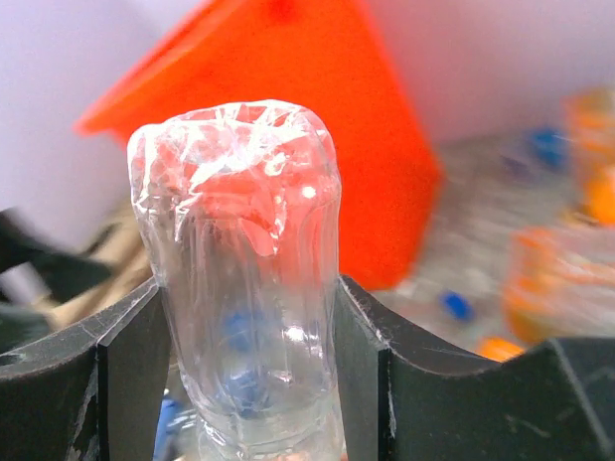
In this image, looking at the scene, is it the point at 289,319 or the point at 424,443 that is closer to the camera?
the point at 424,443

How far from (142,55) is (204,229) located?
872mm

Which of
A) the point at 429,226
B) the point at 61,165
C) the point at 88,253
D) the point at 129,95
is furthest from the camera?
the point at 61,165

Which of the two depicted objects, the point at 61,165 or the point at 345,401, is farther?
the point at 61,165

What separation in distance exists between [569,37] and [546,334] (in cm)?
34.7

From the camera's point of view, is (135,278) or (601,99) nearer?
(601,99)

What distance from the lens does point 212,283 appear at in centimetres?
12.3

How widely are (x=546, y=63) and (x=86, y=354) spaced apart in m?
0.614

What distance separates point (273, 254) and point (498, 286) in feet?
1.351

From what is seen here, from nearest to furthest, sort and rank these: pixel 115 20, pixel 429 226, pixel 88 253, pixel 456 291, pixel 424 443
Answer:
1. pixel 424 443
2. pixel 456 291
3. pixel 429 226
4. pixel 88 253
5. pixel 115 20

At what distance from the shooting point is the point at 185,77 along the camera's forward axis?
0.364 meters

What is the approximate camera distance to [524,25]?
518mm

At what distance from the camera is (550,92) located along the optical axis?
57.0 cm

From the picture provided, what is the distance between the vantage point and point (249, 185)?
0.117 metres

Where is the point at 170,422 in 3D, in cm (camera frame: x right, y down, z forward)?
(-18.2, 25.4, 55.6)

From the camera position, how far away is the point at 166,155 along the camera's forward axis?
118 millimetres

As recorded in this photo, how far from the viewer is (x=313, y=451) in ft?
0.478

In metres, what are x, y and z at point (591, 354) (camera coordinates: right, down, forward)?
(0.022, 0.010, 0.036)

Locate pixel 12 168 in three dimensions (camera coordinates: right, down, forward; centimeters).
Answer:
(-50.7, -10.7, 69.6)

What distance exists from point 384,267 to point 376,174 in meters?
0.116

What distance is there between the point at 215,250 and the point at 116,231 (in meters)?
0.601

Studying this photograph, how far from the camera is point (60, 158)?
74.7 cm

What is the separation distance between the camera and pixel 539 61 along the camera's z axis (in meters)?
0.543
